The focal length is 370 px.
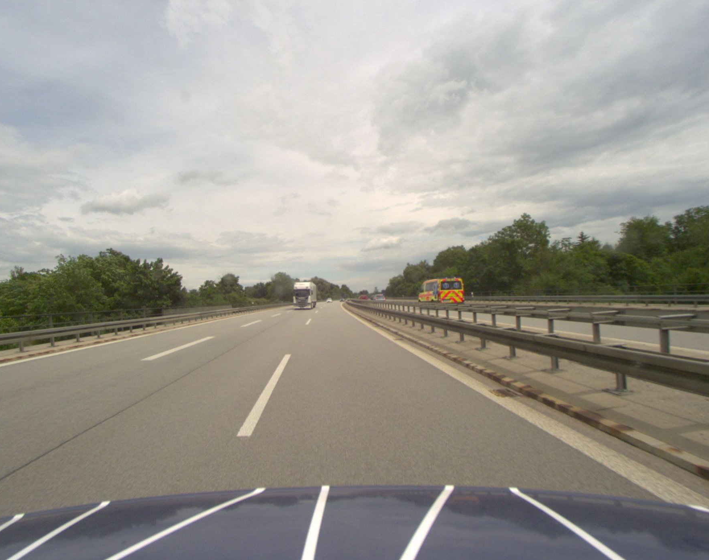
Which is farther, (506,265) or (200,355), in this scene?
(506,265)

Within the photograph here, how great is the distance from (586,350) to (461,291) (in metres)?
16.7

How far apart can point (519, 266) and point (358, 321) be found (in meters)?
51.4

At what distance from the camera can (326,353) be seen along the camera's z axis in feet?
35.6

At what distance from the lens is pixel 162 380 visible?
24.4ft

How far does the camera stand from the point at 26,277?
5858cm

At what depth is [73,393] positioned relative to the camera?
6.38m

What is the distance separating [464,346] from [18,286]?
68.1m

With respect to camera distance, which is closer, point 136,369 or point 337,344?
point 136,369

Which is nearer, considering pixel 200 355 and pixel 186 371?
pixel 186 371

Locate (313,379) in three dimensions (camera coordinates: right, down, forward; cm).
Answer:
(-88, 207, 746)

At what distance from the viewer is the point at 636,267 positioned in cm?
6013

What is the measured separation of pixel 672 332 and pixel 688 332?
296mm

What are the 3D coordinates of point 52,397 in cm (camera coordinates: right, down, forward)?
(-547, 211, 608)

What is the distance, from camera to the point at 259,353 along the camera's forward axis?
35.6 feet

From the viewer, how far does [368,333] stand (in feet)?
52.9

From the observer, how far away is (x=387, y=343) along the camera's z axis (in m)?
12.5

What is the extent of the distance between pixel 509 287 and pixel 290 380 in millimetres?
66973

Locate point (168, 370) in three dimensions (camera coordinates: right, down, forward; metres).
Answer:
(-4.62, 2.23, 8.58)

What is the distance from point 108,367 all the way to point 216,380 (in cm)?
382

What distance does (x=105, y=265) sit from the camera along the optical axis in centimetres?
4809

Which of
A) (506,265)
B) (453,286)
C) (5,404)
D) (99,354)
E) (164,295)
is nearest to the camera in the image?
(5,404)

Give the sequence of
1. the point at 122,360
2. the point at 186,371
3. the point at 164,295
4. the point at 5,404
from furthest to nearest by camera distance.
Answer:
the point at 164,295
the point at 122,360
the point at 186,371
the point at 5,404
